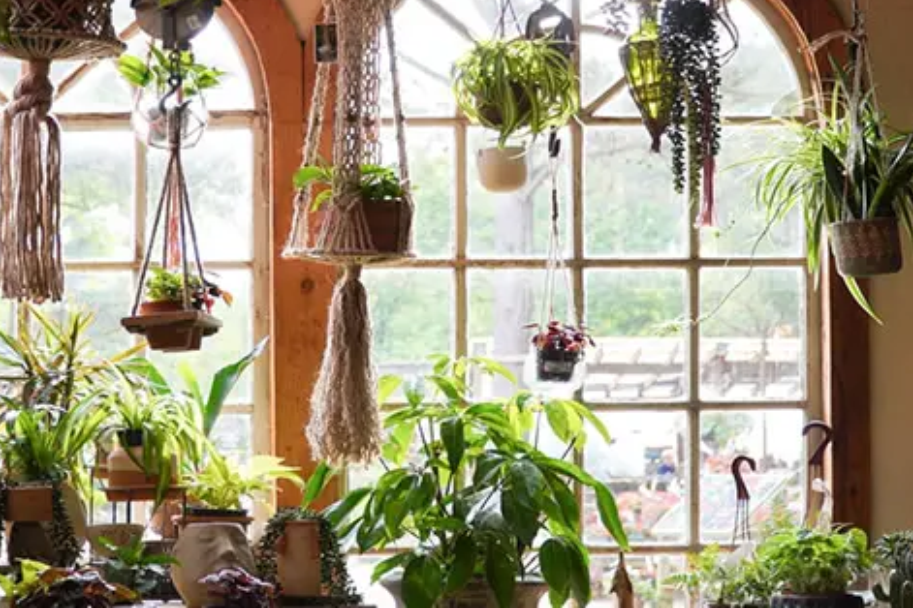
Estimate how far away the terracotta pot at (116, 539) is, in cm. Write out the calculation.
Opposite edges: (87, 535), (144, 534)
Real size ≈ 12.3 cm
Apparent size = √((144 - 87)² + (535 - 534)²) = 57 px
Focal length ≈ 1780 px
Depth = focal length · real size / apparent size = 1780 · 12.3 / 57 = 384.1 cm
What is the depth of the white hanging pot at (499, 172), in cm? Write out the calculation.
Opposite edges: (477, 168), (528, 168)
Real size ≈ 12.9 cm
Apparent size = 528 - 477 = 51 px
Depth = focal length · real size / apparent size = 1780 · 12.9 / 51 = 450.2 cm
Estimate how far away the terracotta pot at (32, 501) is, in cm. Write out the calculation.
Opposite edges: (6, 503), (53, 503)
Real size ≈ 9.6 cm
Apparent size = 53 - 6 = 47 px
Depth = focal length · real size / apparent size = 1780 · 9.6 / 47 = 363.6 cm
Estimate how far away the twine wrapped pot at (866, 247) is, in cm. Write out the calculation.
Opposite edges: (830, 247), (902, 247)
Real size ≈ 16.6 cm
Apparent size = 902 - 830 = 72 px
Depth = focal length · real size / apparent size = 1780 · 16.6 / 72 = 410.4 cm
